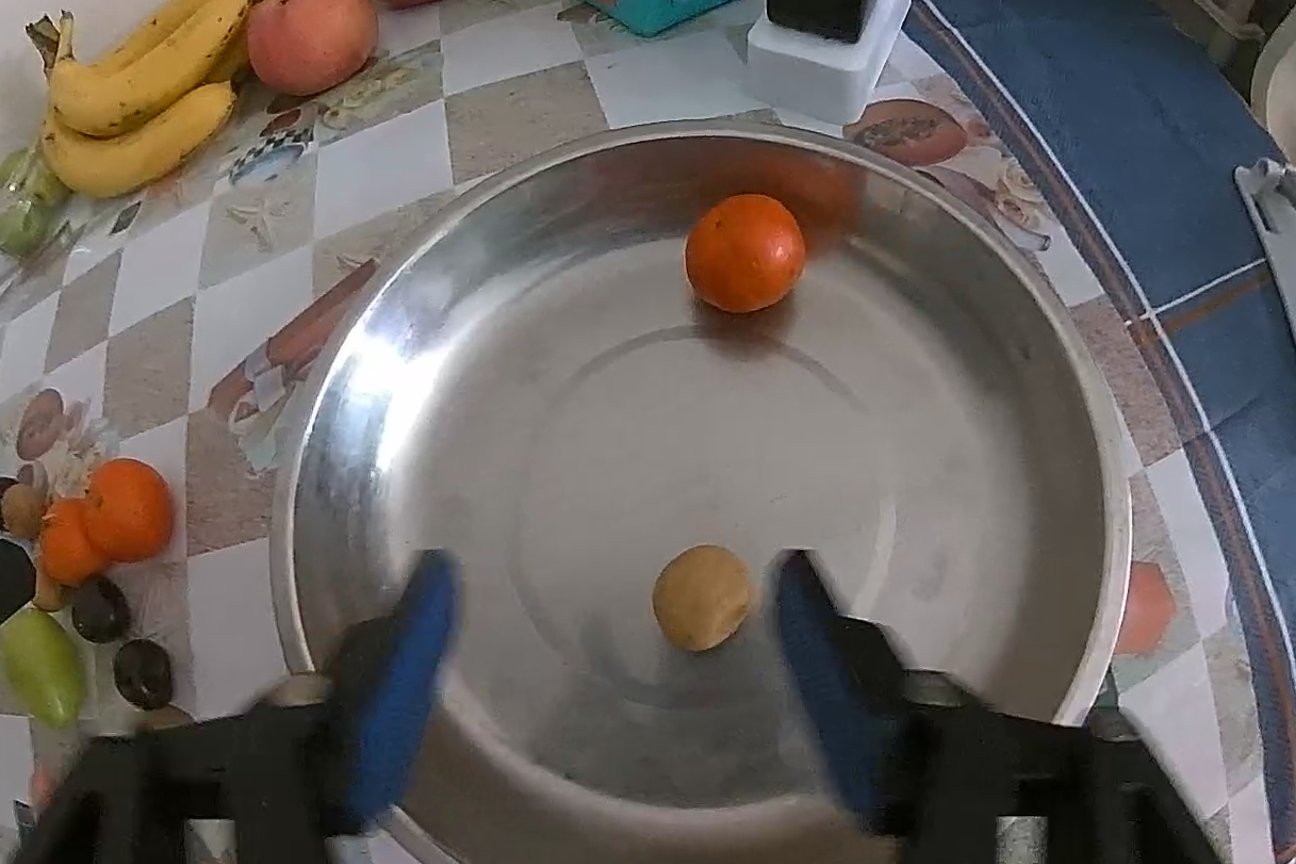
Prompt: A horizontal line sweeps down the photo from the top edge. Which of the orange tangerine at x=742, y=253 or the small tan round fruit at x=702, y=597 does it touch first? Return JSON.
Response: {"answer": "the orange tangerine"}

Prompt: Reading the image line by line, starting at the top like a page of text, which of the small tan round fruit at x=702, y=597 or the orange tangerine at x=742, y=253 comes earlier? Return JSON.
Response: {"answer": "the orange tangerine"}

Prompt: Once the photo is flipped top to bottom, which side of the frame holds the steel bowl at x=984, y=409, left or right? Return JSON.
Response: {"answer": "right"}

